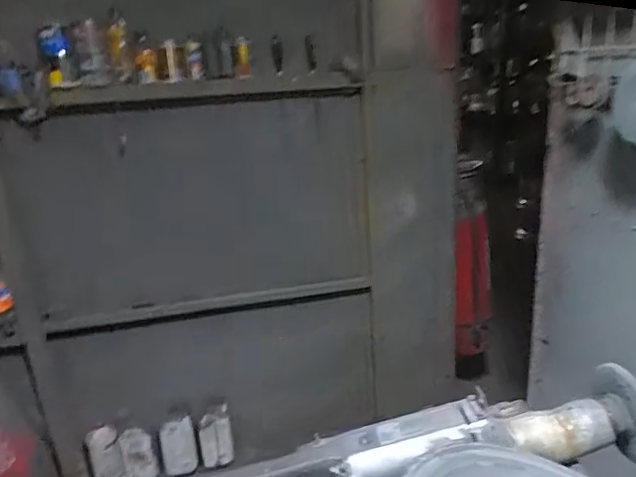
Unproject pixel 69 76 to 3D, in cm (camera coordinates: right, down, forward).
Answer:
(-60.1, -39.4, 130.2)

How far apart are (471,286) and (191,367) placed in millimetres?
945

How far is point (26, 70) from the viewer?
105.5 cm

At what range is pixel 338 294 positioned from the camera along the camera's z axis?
5.154ft

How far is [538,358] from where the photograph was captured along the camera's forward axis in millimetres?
1029

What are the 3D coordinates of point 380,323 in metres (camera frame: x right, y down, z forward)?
(0.211, 0.286, 1.732)

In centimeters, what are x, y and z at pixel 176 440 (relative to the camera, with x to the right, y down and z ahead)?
(-40.1, 57.8, 150.5)

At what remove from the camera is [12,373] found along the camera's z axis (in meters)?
1.345

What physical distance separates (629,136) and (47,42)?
1.153 m

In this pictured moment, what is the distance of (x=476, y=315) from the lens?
5.685ft

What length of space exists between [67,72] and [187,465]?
3.603ft

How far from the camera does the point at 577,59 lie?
82.0 cm

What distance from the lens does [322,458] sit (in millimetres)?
606

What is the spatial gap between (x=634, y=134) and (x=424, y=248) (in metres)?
1.012

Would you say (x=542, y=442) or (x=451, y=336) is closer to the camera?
(x=542, y=442)

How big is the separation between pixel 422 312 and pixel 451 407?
47.33 inches

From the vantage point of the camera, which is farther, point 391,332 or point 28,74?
point 391,332

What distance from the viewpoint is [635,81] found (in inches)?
26.16

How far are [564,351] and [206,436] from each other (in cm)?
103.3

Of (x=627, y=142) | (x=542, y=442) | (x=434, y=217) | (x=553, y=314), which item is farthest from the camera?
(x=434, y=217)

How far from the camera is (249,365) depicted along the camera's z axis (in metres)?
1.855

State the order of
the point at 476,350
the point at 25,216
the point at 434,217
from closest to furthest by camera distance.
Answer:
the point at 25,216 < the point at 434,217 < the point at 476,350

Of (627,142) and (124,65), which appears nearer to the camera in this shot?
(627,142)
